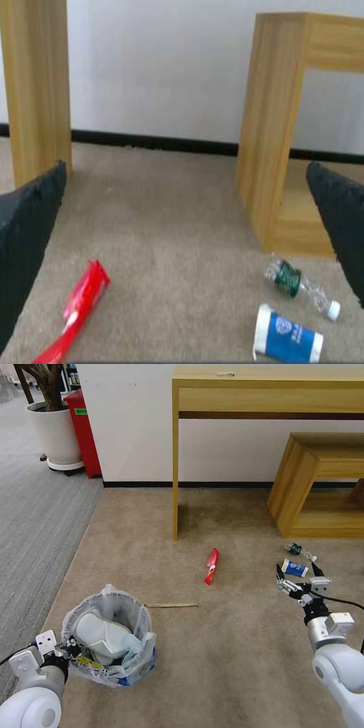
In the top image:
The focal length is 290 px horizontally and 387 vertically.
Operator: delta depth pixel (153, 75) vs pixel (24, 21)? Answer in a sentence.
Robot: It's 24.3 in deeper.
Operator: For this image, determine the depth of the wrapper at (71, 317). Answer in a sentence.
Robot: It's roughly 21.3 in from the lens.
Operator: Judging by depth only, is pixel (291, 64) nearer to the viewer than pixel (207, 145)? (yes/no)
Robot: Yes
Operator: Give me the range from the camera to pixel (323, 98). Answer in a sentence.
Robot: The camera is 52.6 in from pixel (323, 98).
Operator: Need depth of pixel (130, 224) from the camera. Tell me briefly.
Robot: 34.1 in from the camera.
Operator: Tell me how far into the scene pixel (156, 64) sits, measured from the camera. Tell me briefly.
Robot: Looks like 49.2 in.
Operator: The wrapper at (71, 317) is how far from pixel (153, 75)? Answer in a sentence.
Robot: They're about 35.8 in apart.
